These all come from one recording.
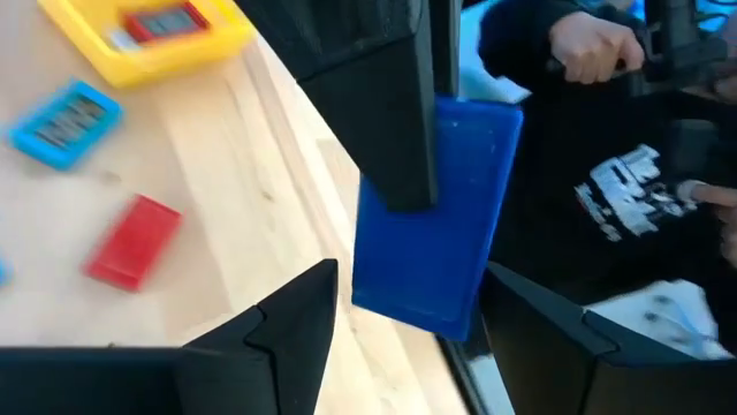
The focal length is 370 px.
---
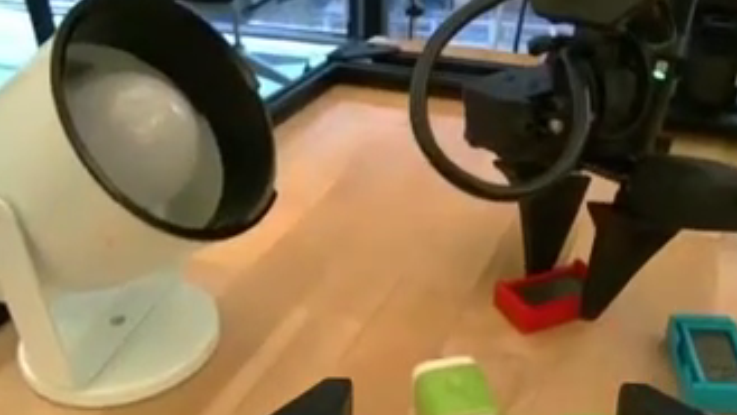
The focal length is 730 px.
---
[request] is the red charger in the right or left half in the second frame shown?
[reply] Right
